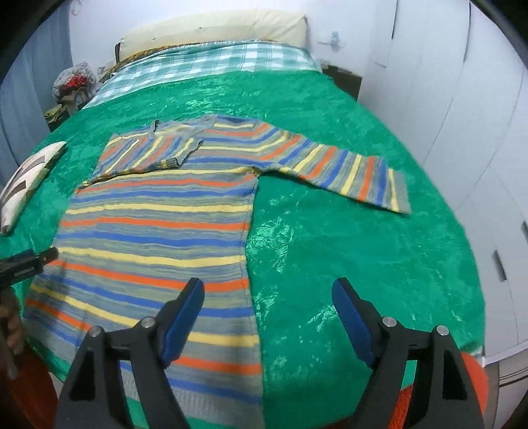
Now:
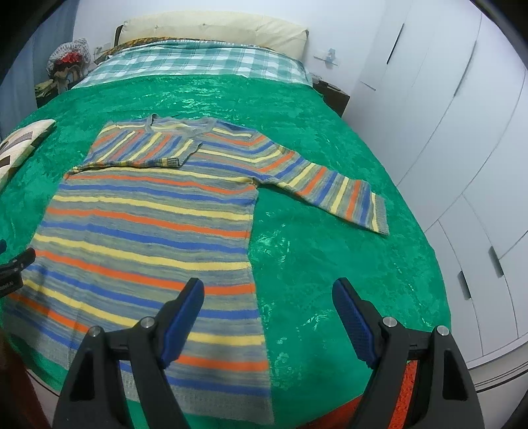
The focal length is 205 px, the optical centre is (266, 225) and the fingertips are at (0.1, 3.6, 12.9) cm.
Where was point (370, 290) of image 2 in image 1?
[389, 280]
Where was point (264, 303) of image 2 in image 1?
[261, 299]
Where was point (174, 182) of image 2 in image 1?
[173, 182]
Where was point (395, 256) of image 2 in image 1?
[419, 238]
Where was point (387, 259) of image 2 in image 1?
[410, 242]
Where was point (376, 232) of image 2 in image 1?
[395, 211]
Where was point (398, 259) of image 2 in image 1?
[423, 241]
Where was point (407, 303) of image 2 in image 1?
[433, 293]
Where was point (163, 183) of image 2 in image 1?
[163, 184]
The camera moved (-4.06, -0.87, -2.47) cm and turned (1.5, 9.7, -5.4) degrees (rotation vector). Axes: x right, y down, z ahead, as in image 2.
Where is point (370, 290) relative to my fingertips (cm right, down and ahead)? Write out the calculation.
Same point in image 1: (389, 280)
Lens distortion: noticeable, but triangulation still works here
Without the rotation = (389, 280) rotated by (-1.5, -9.7, 5.4) degrees = (341, 290)
Parallax in x = 341 - 370 = -29 px
Pixels from centre = 341 - 266 = 75 px
Depth = (focal length · move right - pixels from centre · move ahead) / parallax = (205 · (-4.06) - 75 · (-2.47)) / (-29) = (-832.3 - (-185.25)) / (-29) = -647.05 / (-29) = 22.3 cm
Right of the camera ≈ 13.0 cm
Down from the camera ≈ 8.1 cm
Offset = (right, down, depth) - fingertips = (13.0, 8.1, 22.3) - (0.1, 3.6, 12.9) = (12.9, 4.5, 9.4) cm
Is that point where the fingertips would close? no
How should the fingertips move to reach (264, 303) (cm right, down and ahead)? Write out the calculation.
Same point in image 1: (261, 299)
Lens distortion: small
Without the rotation = (261, 299) rotated by (-1.5, -9.7, 5.4) degrees = (218, 304)
Parallax in x = 218 - 264 = -46 px
Pixels from centre = 218 - 266 = -48 px
Depth = (focal length · move right - pixels from centre · move ahead) / parallax = (205 · (-4.06) - (-48) · (-2.47)) / (-46) = (-832.3 - 118.56) / (-46) = -950.86 / (-46) = 20.7 cm
Right of the camera ≈ -0.2 cm
Down from the camera ≈ 8.2 cm
Offset = (right, down, depth) - fingertips = (-0.2, 8.2, 20.7) - (0.1, 3.6, 12.9) = (-0.3, 4.6, 7.8) cm
Is that point where the fingertips would close? no
